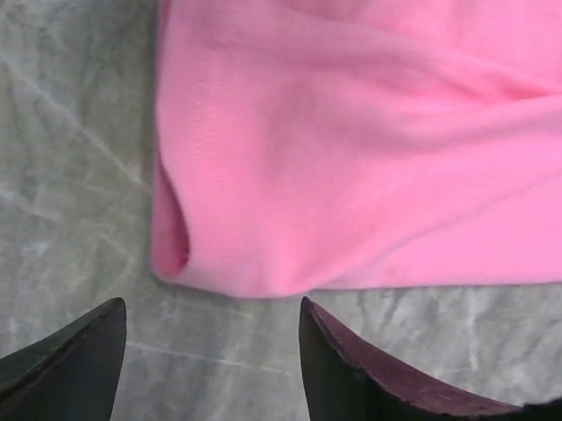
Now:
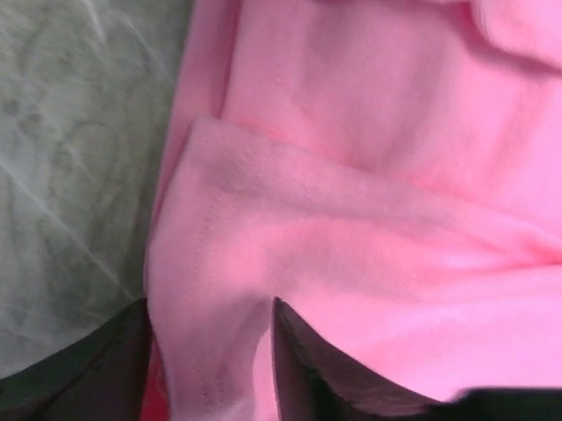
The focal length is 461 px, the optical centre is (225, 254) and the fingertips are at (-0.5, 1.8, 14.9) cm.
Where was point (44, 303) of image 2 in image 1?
[50, 181]
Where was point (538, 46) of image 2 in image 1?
out of view
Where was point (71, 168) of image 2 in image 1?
[55, 50]
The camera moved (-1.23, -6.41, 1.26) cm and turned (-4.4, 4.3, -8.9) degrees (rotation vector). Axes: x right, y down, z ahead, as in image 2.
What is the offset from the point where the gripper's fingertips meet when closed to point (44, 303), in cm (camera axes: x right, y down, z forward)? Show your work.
In image 1: (50, 181)
Lens distortion: small
Corrected for the turn = (50, 181) rotated by (4.4, -4.3, 8.9) degrees = (23, 111)
Shift in y = 111 - 303 = -192 px
Pixels from centre = 111 - 254 = -143 px
Depth = (focal length * move down - pixels from centre * move ahead) / shift = (461 * (-6.41) - (-143) * 1.26) / (-192) = (-2955.01 - (-180.18)) / (-192) = -2774.83 / (-192) = 14.5 cm
Right of the camera = (x - centre x) * depth / focal length = (44 - 225) * 14.5 / 461 = -5.7 cm
Down from the camera = (y - centre y) * depth / focal length = (303 - 254) * 14.5 / 461 = 1.5 cm
From the fingertips = (right, down, depth) - fingertips = (-5.7, 1.5, 14.5) - (-0.5, 1.8, 14.9) = (-5.2, -0.3, -0.4) cm
Would closing now pinch that exact spot? no
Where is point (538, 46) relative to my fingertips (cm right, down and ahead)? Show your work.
In image 1: out of view, so can't triangulate
Estimated depth: about 13.8 cm
Right of the camera = (x - centre x) * depth / focal length = (538 - 225) * 13.8 / 461 = 9.4 cm
Down from the camera = (y - centre y) * depth / focal length = (46 - 254) * 13.8 / 461 = -6.2 cm
From the fingertips = (right, down, depth) - fingertips = (9.4, -6.2, 13.8) - (-0.5, 1.8, 14.9) = (9.9, -8.0, -1.1) cm
Would closing now pinch that exact spot? no
